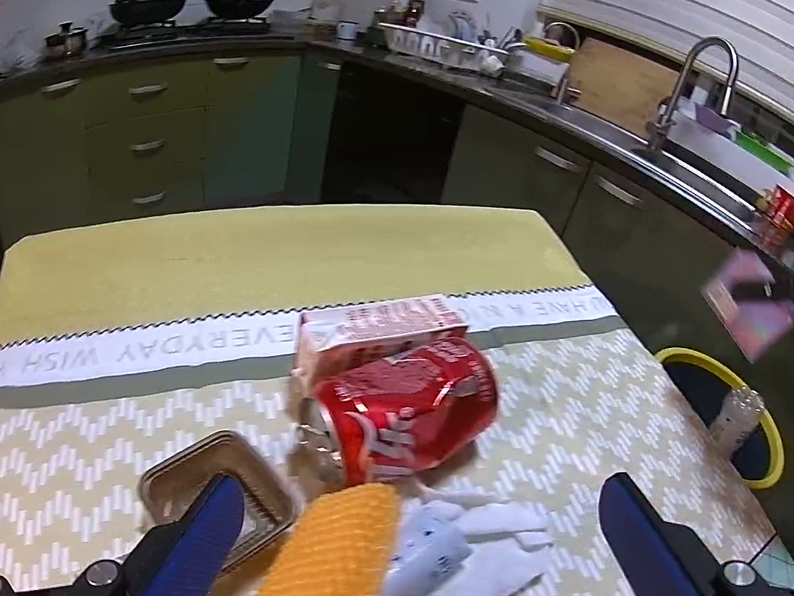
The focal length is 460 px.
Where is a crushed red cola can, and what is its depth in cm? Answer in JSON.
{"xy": [393, 417], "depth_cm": 23.2}
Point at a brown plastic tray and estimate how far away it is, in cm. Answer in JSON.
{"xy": [171, 486], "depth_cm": 21.3}
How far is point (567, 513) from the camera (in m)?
0.277
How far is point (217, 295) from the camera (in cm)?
35.2
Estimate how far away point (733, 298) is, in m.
0.311
